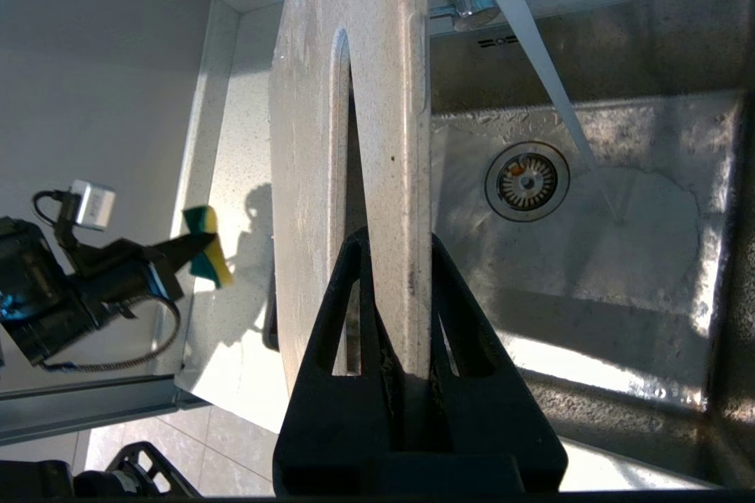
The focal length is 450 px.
Can you estimate how wide the sink drain actually is? -> 11.2 centimetres
The sink drain is how far from the camera? -> 63.7 centimetres
